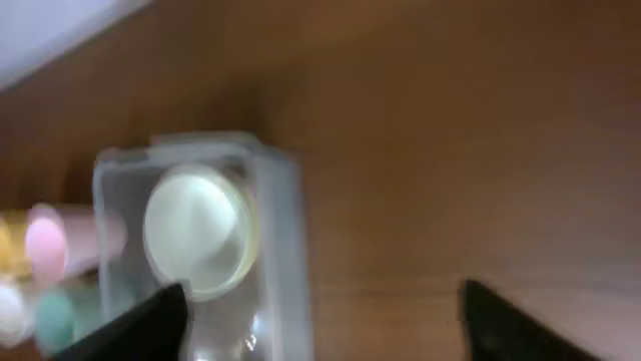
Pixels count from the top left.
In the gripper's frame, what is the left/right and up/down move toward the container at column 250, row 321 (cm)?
7.8 left, 23.3 down
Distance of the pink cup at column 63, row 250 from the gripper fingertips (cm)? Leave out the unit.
40.7
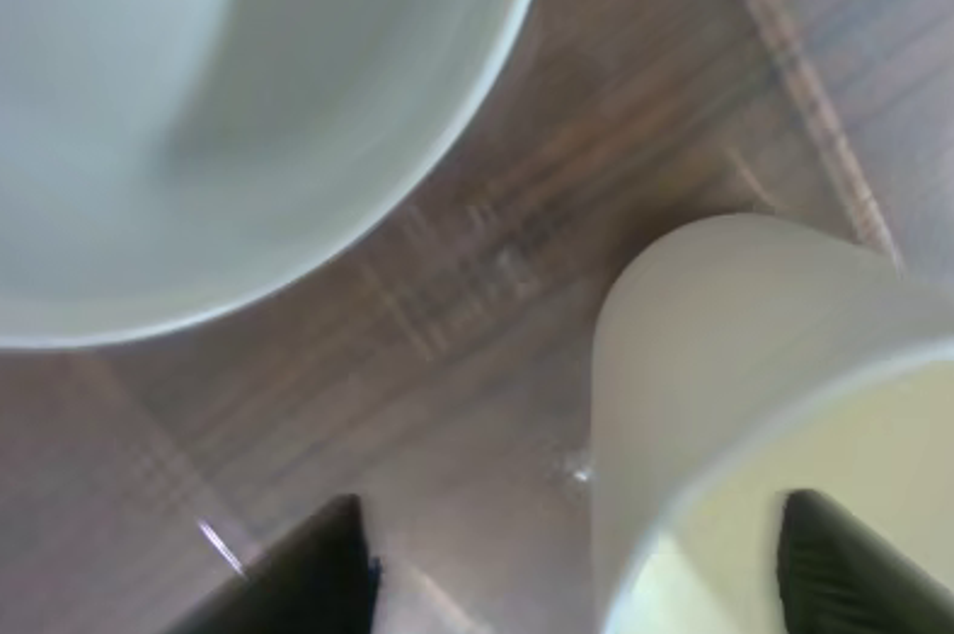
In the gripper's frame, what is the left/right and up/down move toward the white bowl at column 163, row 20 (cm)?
6.7 left, 5.1 up
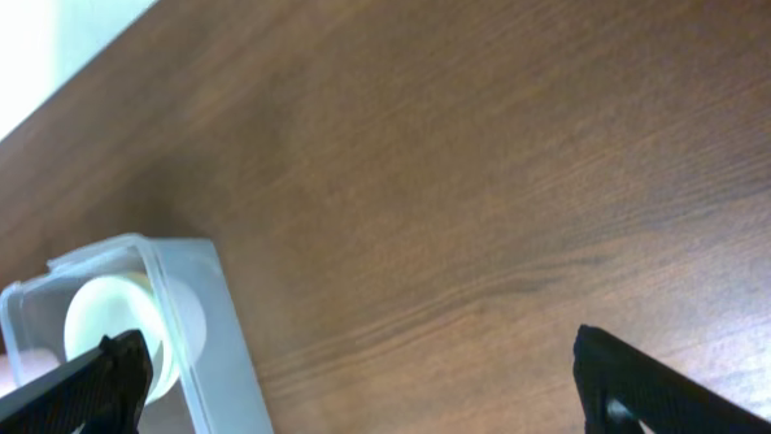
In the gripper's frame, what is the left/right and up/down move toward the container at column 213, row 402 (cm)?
11.2 left, 21.6 down
